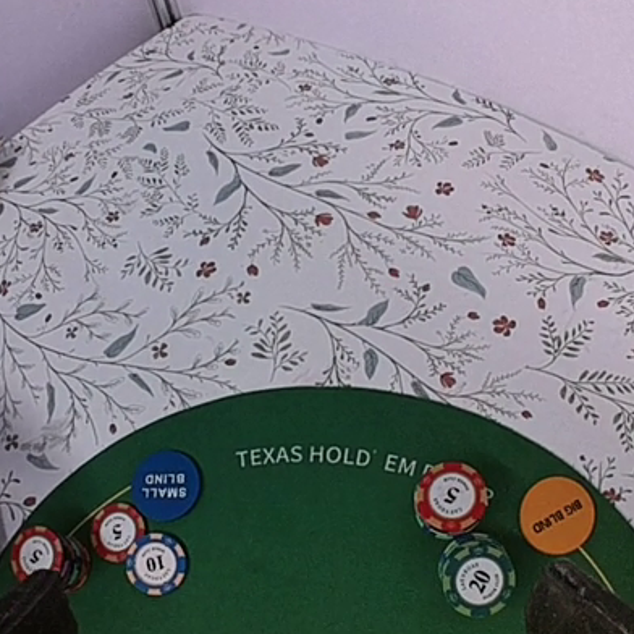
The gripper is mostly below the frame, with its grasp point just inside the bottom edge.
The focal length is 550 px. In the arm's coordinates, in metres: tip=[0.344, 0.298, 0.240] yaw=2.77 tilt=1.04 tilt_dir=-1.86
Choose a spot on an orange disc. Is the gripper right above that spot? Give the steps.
Orange disc: pixel (558, 510)
Where the gripper would land: (360, 632)
Offset right in the picture ≈ 0.125 m
Offset up in the picture ≈ 0.058 m
Picture right, in the arm's axes = (cos(yaw), sin(yaw)) = (cos(2.77), sin(2.77)) = (-0.932, 0.363)
Picture up, in the arm's axes = (-sin(yaw), cos(yaw)) = (-0.363, -0.932)
Move = offset right × picture right + offset up × picture up = 0.125 × (-0.932, 0.363) + 0.058 × (-0.363, -0.932) = (-0.138, -0.009) m
New position = tip + move = (0.344, 0.298) + (-0.138, -0.009) = (0.206, 0.289) m
Length of the move = √((-0.138)² + (-0.009)²) = 0.138 m
Lined up (within 0.02 m)? 0.138 ≥ 0.02, so no
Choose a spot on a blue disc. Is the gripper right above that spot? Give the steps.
Blue disc: pixel (167, 482)
Where the gripper would land: (360, 632)
Offset right in the picture ≈ -0.119 m
Offset up in the picture ≈ 0.098 m
Picture right, in the arm's axes = (cos(yaw), sin(yaw)) = (cos(2.77), sin(2.77)) = (-0.932, 0.363)
Picture up, in the arm's axes = (-sin(yaw), cos(yaw)) = (-0.363, -0.932)
Move = offset right × picture right + offset up × picture up = -0.119 × (-0.932, 0.363) + 0.098 × (-0.363, -0.932) = (0.075, -0.135) m
New position = tip + move = (0.344, 0.298) + (0.075, -0.135) = (0.419, 0.163) m
Length of the move = √(0.075² + (-0.135)²) = 0.154 m
Lined up (within 0.02 m)? 0.154 ≥ 0.02, so no
